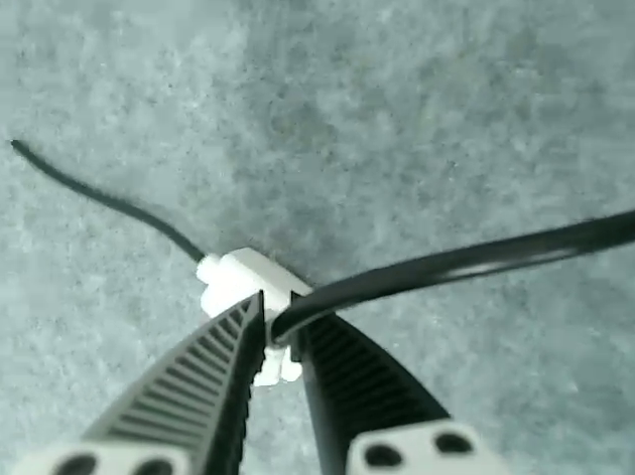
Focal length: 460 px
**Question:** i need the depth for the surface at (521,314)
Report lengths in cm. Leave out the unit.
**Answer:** 15.3

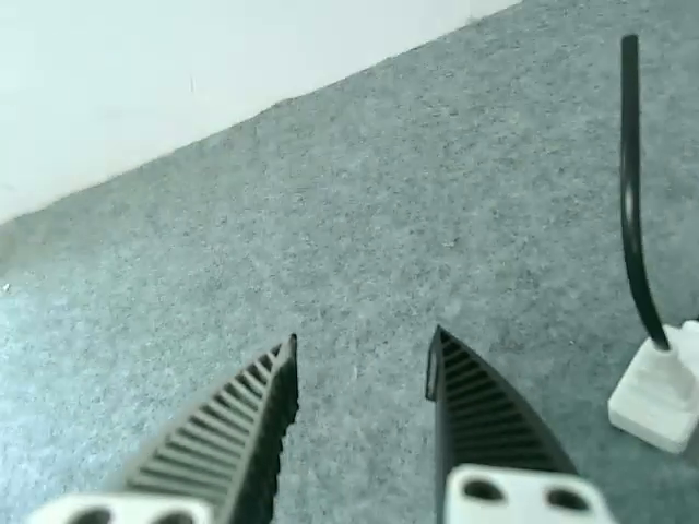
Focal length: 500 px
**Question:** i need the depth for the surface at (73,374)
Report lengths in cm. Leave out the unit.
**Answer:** 27.8

